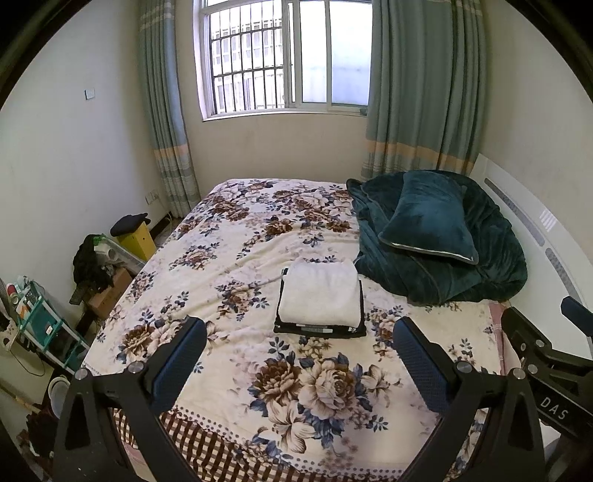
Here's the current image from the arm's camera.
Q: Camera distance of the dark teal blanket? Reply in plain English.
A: Relative to the camera, the dark teal blanket sits at a depth of 71cm.
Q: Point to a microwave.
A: This photo doesn't show any microwave.
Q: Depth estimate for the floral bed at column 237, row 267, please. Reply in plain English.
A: The floral bed at column 237, row 267 is at a depth of 97cm.
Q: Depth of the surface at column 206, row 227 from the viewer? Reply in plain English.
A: Seen from the camera, the surface at column 206, row 227 lies at a depth of 124cm.
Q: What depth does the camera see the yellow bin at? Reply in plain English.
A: The yellow bin has a depth from the camera of 150cm.
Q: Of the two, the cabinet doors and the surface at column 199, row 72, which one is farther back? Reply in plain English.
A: This photo doesn't show any cabinet doors.
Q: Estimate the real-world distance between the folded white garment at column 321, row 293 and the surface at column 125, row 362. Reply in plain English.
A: Measured point to point, the folded white garment at column 321, row 293 and the surface at column 125, row 362 are 78cm apart.
